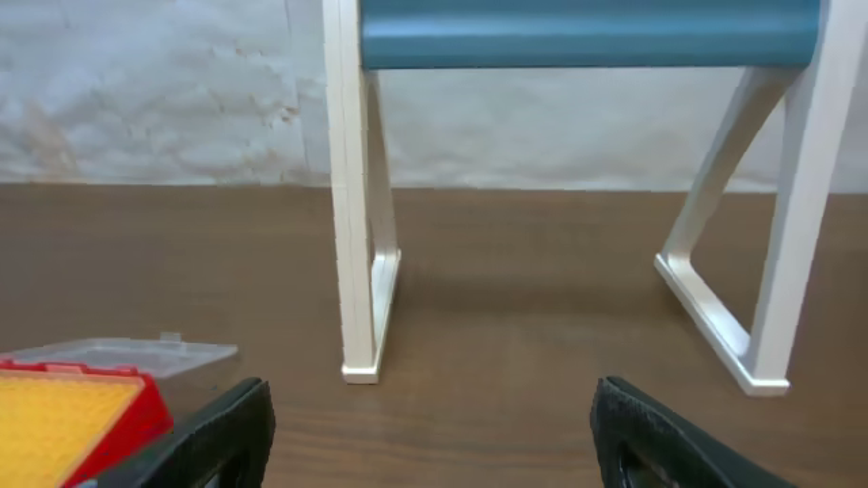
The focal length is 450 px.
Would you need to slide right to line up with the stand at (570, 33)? Yes
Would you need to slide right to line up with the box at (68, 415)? No
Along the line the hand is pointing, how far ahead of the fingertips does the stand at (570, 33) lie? 198 mm
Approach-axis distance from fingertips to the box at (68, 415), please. 86 mm
